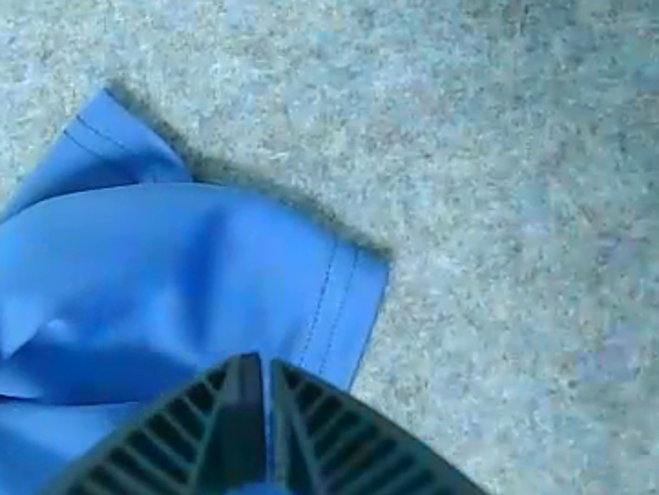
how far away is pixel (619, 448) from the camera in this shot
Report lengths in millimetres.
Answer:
approx. 255 mm
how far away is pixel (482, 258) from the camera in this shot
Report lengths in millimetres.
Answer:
approx. 255 mm
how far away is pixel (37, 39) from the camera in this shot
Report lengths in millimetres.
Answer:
approx. 265 mm
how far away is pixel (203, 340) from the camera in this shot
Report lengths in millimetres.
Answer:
approx. 245 mm
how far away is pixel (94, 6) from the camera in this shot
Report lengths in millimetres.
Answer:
approx. 261 mm
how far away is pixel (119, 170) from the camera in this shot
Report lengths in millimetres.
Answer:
approx. 255 mm
